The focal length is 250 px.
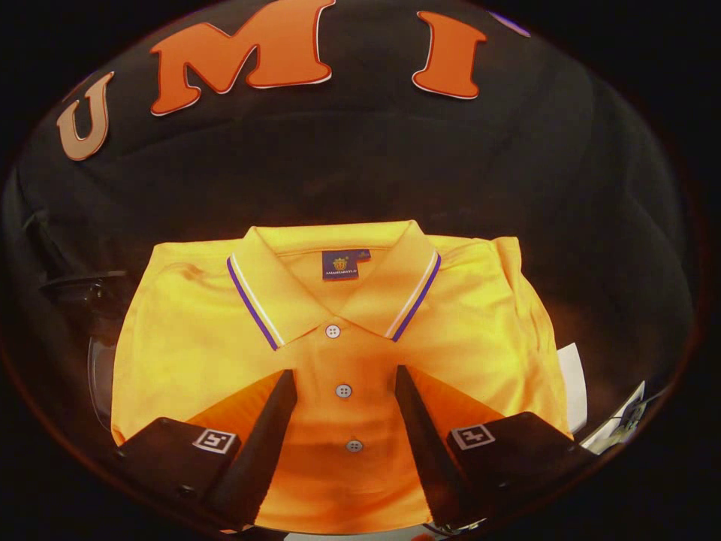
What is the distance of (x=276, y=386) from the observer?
0.116 m

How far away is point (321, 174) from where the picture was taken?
0.507m

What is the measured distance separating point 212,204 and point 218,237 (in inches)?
5.16

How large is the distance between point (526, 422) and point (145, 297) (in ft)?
0.987

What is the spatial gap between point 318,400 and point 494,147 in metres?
0.645

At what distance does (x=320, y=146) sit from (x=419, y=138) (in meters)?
0.211

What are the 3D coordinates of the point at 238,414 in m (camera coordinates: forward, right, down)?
(0.083, -0.055, 0.075)

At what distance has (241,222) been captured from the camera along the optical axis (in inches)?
22.95

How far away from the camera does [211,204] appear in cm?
51.6

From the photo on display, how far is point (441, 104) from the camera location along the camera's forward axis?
0.375m

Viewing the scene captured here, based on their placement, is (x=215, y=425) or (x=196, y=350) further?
(x=196, y=350)

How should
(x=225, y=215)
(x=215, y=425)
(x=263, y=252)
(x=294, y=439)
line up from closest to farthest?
(x=215, y=425)
(x=294, y=439)
(x=263, y=252)
(x=225, y=215)

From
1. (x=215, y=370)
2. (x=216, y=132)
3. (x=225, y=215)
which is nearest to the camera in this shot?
(x=215, y=370)

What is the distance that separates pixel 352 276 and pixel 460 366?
4.46 inches

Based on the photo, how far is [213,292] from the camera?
0.598ft

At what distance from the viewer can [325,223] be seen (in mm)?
630

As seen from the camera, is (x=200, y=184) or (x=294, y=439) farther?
(x=200, y=184)

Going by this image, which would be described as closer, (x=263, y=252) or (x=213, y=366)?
(x=213, y=366)

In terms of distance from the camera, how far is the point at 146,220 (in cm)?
49.9

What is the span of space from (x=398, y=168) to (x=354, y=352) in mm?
492

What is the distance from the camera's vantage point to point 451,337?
16.4 centimetres

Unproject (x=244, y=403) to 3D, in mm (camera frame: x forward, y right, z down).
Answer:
(94, -56, 75)

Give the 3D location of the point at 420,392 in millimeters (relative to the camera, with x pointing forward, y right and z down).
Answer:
(110, 32, 71)
